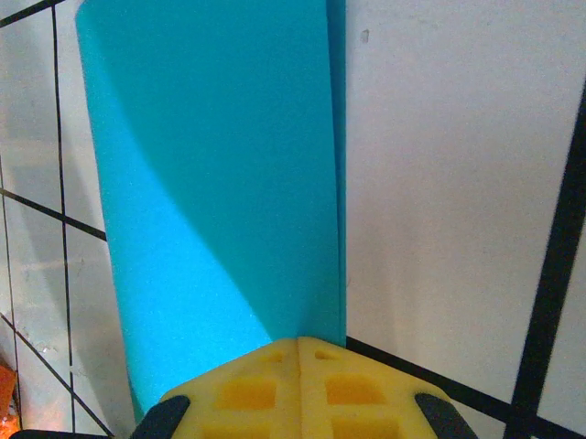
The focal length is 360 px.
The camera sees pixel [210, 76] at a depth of 7.9 centimetres.
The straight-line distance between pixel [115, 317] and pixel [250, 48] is 11.0 centimetres.
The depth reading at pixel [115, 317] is 13.3 centimetres.
